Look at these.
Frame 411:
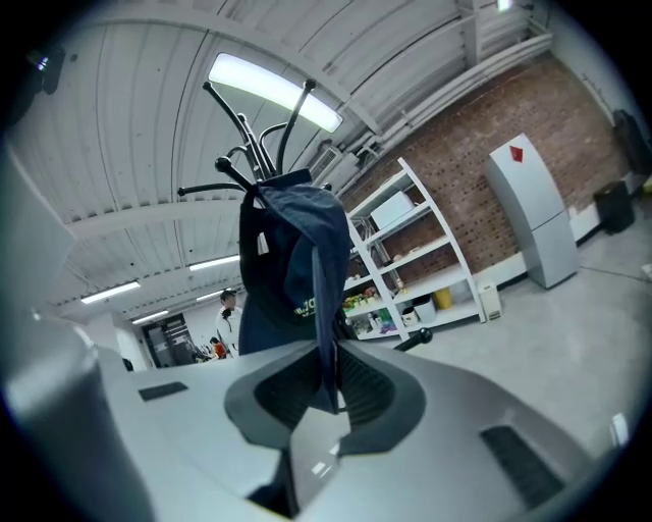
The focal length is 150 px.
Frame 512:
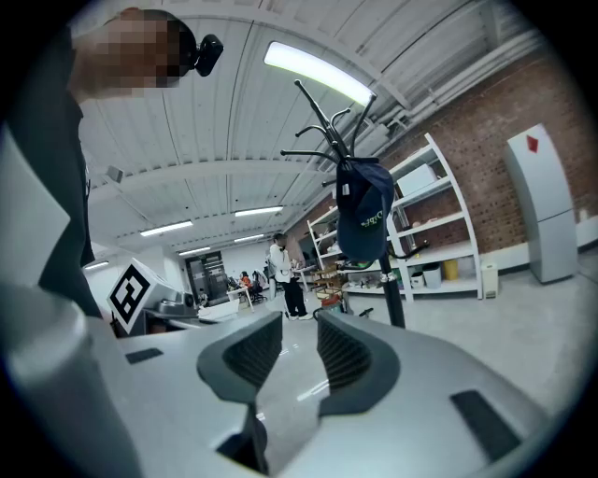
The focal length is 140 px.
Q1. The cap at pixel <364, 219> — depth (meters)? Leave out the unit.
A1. 0.38

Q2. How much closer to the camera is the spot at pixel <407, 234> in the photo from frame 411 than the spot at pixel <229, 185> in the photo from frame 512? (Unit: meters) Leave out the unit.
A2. 0.44

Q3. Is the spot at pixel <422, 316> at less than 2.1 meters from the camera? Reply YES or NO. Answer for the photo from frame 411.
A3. YES

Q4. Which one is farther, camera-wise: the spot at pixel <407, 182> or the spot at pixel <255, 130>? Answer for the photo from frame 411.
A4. spot at pixel <407, 182>

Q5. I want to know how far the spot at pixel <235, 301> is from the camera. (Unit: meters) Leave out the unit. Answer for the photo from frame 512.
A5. 1.91

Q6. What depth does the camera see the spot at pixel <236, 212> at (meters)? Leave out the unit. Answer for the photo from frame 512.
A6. 3.06

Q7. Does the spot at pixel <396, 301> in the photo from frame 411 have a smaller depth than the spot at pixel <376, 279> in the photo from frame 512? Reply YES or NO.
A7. YES

